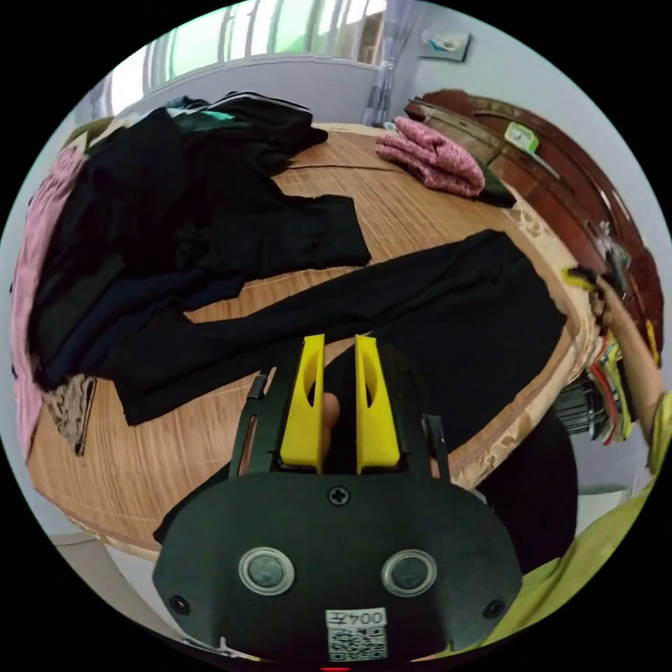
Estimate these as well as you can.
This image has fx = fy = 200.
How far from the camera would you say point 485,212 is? 72.3 centimetres
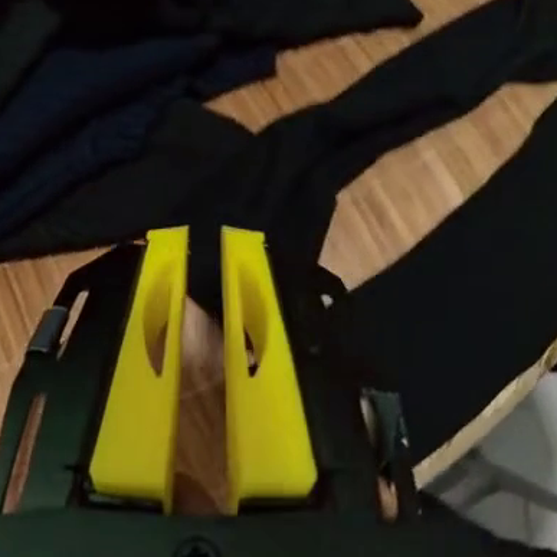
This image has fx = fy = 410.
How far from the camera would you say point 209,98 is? 42.9 centimetres
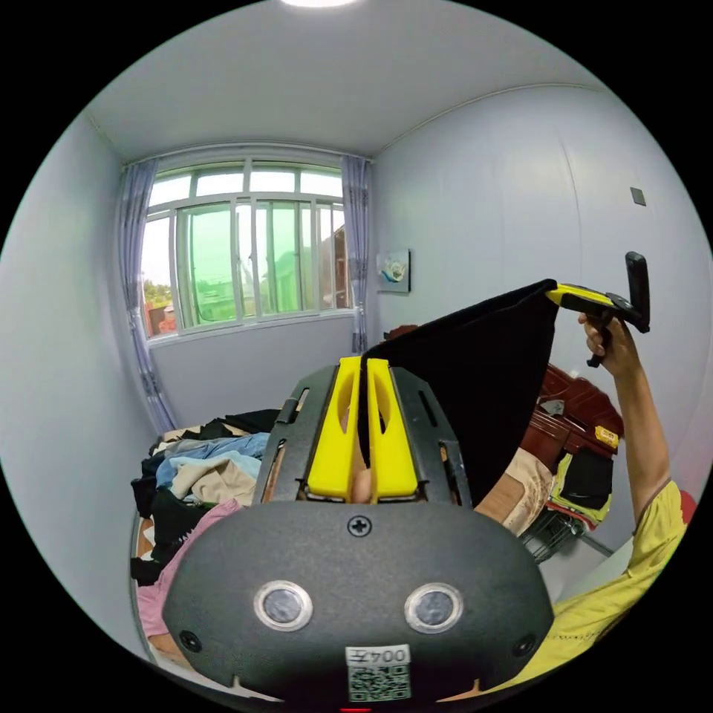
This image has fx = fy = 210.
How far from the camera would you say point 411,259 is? 296.6 centimetres
